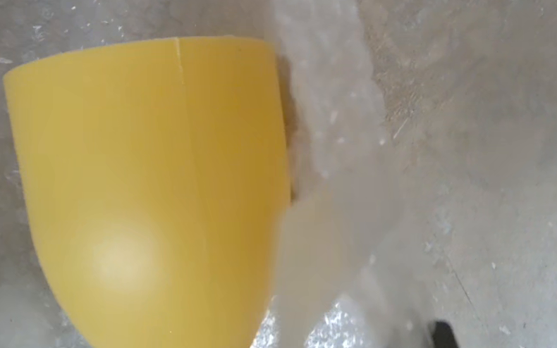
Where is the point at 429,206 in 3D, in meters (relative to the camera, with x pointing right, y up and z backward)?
(0.063, -0.013, -0.194)

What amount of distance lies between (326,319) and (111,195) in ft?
0.34

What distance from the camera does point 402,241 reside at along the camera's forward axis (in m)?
0.20

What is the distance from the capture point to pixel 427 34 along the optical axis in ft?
0.61

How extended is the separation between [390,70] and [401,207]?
0.05 metres

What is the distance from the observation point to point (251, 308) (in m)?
0.17

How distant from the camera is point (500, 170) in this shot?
0.18 m

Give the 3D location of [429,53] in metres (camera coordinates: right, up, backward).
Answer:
(0.062, 0.046, -0.186)

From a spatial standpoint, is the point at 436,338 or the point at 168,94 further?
the point at 168,94

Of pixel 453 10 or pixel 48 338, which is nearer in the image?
pixel 453 10

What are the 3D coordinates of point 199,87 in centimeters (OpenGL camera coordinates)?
(-2.2, 2.5, -15.1)

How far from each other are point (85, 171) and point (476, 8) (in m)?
0.14

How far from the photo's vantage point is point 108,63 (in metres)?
0.15

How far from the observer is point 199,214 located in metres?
0.15

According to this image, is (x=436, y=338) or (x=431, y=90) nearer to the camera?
(x=436, y=338)

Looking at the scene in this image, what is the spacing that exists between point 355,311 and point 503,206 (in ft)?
0.24

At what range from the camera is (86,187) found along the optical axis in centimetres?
15.8

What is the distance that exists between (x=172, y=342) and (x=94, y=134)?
6.2 centimetres

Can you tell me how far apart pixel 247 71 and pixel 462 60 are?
0.09m

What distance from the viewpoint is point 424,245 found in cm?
19.6

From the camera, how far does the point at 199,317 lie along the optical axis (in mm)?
164

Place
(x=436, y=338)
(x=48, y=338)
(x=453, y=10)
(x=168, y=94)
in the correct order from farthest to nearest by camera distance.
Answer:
(x=48, y=338), (x=453, y=10), (x=168, y=94), (x=436, y=338)

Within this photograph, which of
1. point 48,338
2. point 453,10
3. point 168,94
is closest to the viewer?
point 168,94
